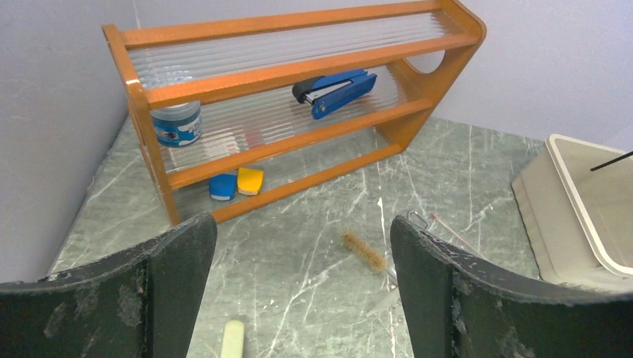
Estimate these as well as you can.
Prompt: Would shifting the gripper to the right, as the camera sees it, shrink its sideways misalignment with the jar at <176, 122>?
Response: No.

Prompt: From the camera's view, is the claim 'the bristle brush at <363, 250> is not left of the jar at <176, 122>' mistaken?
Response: No.

